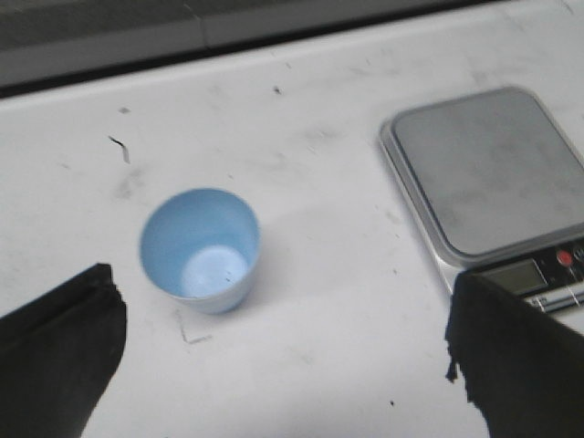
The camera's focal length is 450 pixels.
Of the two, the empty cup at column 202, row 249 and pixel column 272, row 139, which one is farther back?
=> pixel column 272, row 139
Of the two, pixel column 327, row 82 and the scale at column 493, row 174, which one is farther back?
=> pixel column 327, row 82
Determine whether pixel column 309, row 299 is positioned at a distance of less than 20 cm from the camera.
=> no
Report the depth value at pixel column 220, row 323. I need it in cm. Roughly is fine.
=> roughly 34 cm
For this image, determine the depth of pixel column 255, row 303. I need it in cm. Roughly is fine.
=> roughly 34 cm
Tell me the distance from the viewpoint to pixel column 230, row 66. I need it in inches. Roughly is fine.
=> roughly 18 in
